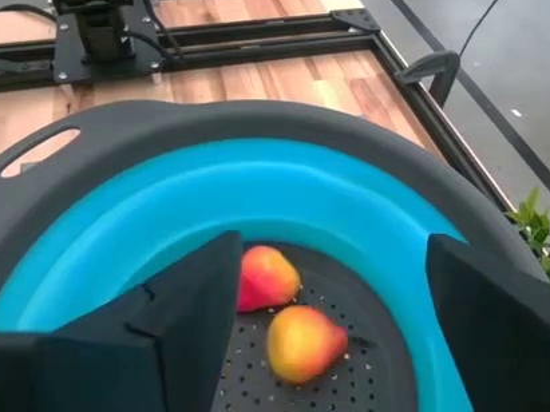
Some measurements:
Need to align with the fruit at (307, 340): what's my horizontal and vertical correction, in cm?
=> Approximately 0.8 centimeters left and 7.1 centimeters down.
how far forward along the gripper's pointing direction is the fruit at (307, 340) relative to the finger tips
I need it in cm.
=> The fruit at (307, 340) is 4.6 centimeters ahead.
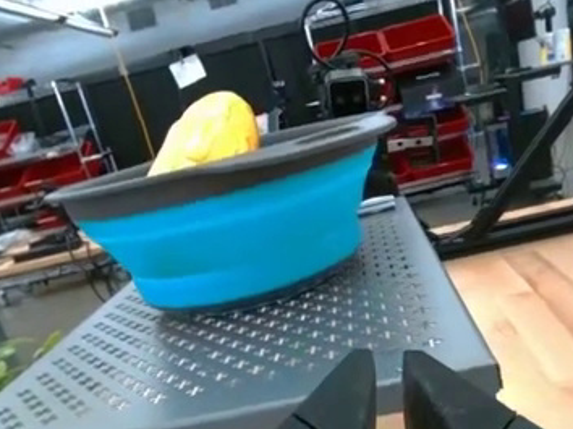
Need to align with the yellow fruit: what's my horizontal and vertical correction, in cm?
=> Approximately 8.0 centimeters left and 3.7 centimeters up.
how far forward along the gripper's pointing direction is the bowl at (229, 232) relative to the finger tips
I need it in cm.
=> The bowl is 14.1 centimeters ahead.
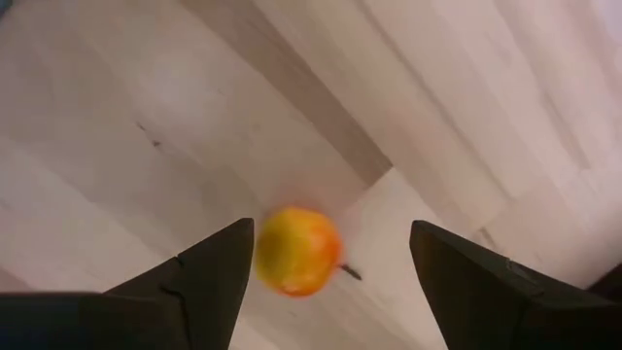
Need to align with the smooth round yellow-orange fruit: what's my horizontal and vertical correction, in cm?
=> Approximately 1.4 centimeters left and 0.6 centimeters down.
